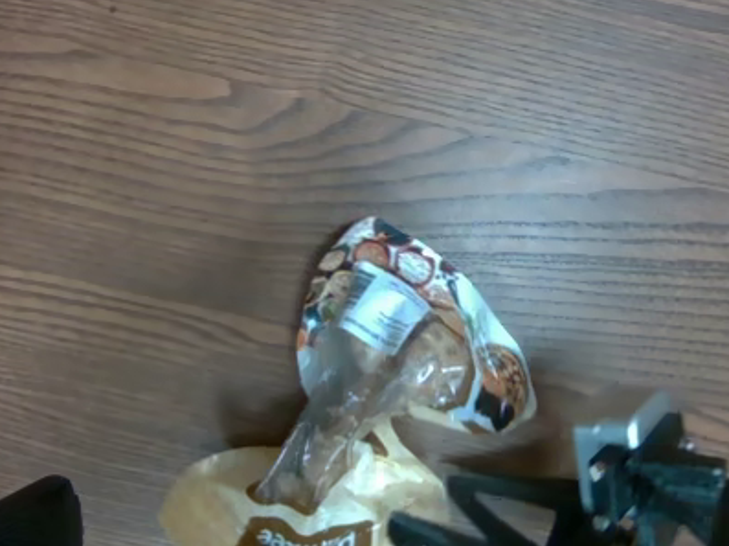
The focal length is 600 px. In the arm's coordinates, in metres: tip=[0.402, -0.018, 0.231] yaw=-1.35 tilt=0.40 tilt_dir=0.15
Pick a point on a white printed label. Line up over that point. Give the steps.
White printed label: at (386, 307)
Where the gripper would land: (371, 349)
Offset right in the picture ≈ 0.007 m
Offset up in the picture ≈ 0.020 m
Picture right, in the arm's axes = (cos(yaw), sin(yaw)) = (cos(-1.35), sin(-1.35)) = (0.219, -0.976)
Picture up, in the arm's axes = (-sin(yaw), cos(yaw)) = (0.976, 0.219)
Move = offset right × picture right + offset up × picture up = 0.007 × (0.219, -0.976) + 0.020 × (0.976, 0.219) = (0.021, -0.002) m
Goal = tip + move = (0.402, -0.018) + (0.021, -0.002) = (0.423, -0.020) m
Distance to move = √(0.021² + (-0.002)²) = 0.021 m
Lined up already (within 0.02 m)? 0.021 ≥ 0.02, so no
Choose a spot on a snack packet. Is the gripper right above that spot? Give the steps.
Snack packet: at (276, 513)
Where the gripper would land: (371, 349)
Offset right in the picture ≈ -0.045 m
Offset up in the picture ≈ -0.079 m
Picture right, in the arm's axes = (cos(yaw), sin(yaw)) = (cos(-1.35), sin(-1.35)) = (0.219, -0.976)
Picture up, in the arm's axes = (-sin(yaw), cos(yaw)) = (0.976, 0.219)
Move = offset right × picture right + offset up × picture up = -0.045 × (0.219, -0.976) + (-0.079) × (0.976, 0.219) = (-0.087, 0.027) m
Goal = tip + move = (0.402, -0.018) + (-0.087, 0.027) = (0.315, 0.009) m
Distance to move = √((-0.087)² + 0.027²) = 0.091 m
Lined up (within 0.02 m)? 0.091 ≥ 0.02, so no
